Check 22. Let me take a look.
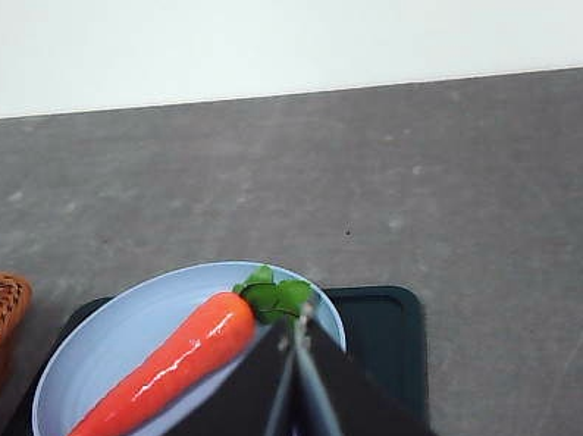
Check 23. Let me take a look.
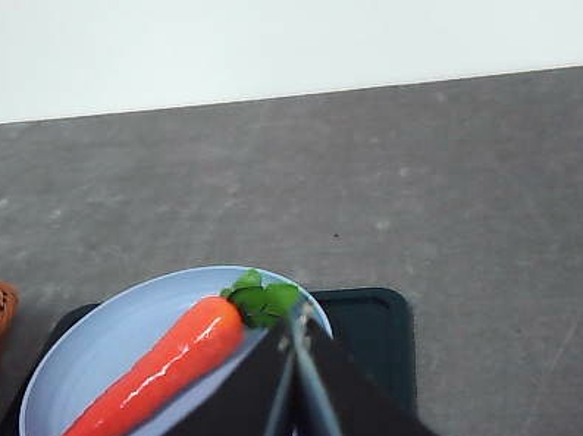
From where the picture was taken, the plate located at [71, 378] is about 0.447 m away.
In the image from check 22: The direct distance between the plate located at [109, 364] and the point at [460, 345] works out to 0.237 m.
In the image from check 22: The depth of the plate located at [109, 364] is 0.457 m.
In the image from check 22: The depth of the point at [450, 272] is 0.493 m.
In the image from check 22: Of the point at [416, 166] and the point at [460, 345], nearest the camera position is the point at [460, 345].
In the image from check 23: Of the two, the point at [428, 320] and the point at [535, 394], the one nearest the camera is the point at [535, 394].
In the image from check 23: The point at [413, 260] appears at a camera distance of 0.512 m.
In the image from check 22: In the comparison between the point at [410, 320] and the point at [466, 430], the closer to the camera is the point at [466, 430].
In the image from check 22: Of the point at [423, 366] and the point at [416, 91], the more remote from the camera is the point at [416, 91].
